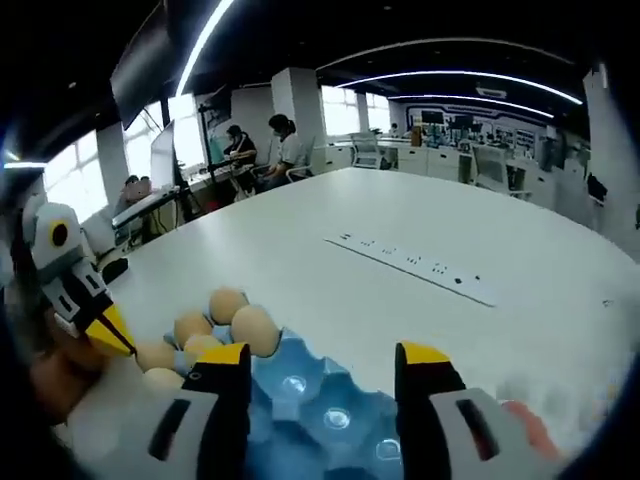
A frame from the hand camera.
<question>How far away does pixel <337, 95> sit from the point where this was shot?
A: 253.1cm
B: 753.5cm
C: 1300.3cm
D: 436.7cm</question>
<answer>D</answer>
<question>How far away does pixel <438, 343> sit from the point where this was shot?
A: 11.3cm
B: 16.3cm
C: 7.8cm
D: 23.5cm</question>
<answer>B</answer>
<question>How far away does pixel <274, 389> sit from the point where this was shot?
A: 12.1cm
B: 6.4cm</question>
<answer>A</answer>
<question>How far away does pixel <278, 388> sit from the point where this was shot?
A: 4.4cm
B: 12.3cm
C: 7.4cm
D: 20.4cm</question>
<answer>B</answer>
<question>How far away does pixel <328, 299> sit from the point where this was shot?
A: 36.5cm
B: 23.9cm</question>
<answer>B</answer>
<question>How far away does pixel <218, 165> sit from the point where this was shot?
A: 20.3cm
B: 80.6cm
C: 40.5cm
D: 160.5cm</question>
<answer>D</answer>
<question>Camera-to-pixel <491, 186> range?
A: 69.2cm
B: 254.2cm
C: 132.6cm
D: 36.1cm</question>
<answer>C</answer>
